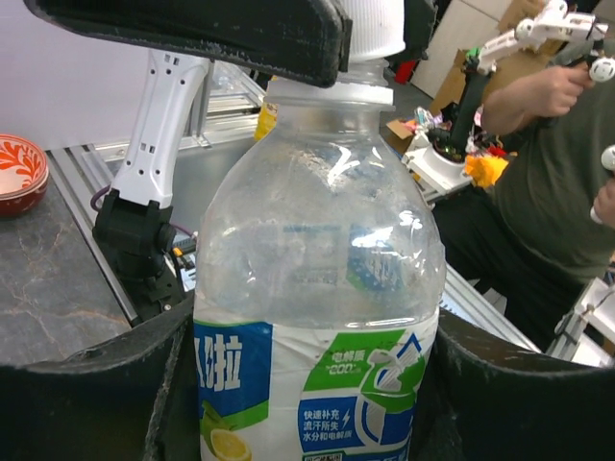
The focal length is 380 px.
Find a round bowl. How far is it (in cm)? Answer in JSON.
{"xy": [24, 170], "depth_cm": 56.3}
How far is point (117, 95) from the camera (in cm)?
67.8
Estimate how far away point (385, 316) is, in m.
0.079
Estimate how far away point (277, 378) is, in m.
0.078
